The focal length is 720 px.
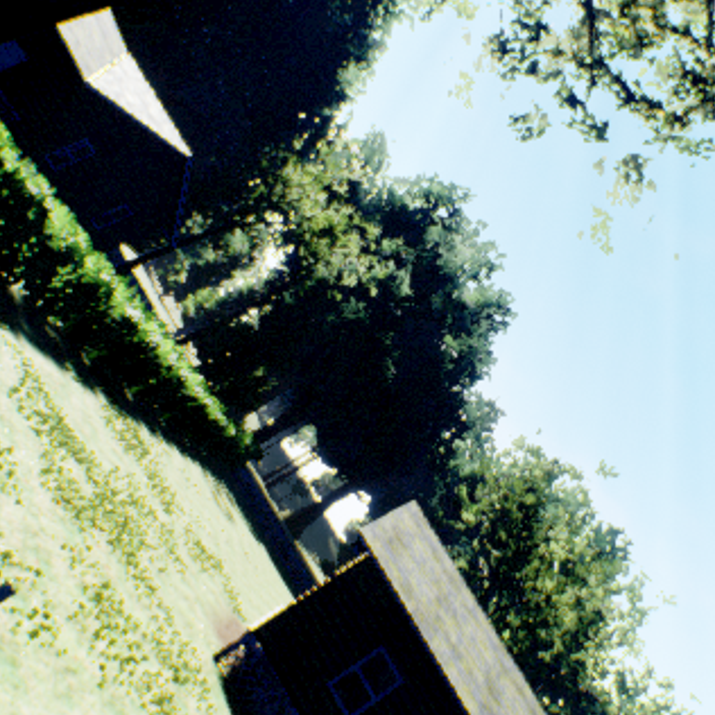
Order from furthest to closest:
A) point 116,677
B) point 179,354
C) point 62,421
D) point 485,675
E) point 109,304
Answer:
point 179,354 > point 109,304 > point 485,675 > point 62,421 > point 116,677

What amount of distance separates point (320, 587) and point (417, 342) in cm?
5456

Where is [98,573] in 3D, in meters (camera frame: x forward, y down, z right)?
(13.81, 3.86, -4.52)

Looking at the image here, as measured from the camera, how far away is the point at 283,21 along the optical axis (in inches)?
2508

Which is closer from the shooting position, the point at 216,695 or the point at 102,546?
the point at 102,546

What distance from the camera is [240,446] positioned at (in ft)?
161

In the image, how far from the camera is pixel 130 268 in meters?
59.0

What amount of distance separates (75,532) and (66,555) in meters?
1.16

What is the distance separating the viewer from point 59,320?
914 inches

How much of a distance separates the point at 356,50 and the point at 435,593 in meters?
72.0

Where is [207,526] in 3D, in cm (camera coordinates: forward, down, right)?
(2986, 665, -572)

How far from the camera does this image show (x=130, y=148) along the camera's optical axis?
96.3ft

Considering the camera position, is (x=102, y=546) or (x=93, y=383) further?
(x=93, y=383)

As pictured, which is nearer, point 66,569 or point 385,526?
point 66,569

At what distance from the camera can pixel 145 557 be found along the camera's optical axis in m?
17.7

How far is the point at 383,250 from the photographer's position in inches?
2977

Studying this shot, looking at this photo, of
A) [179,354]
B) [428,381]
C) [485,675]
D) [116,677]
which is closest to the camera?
[116,677]

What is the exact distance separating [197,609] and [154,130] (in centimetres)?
1757

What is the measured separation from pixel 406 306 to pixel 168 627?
56.5 m

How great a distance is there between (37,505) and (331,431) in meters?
58.1

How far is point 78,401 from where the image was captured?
2042cm

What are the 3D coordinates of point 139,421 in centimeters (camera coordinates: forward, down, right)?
(2849, 238, -791)

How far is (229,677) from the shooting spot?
59.7 ft
